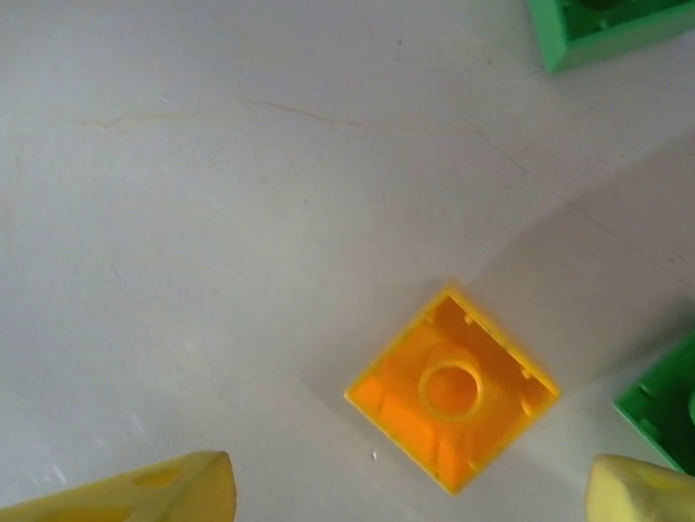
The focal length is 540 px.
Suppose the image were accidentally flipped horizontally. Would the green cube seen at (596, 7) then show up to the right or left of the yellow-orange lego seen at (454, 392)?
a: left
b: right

a

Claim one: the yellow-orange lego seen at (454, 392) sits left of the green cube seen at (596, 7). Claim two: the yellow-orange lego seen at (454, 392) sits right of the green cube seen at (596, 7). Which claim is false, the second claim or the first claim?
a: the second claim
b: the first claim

a

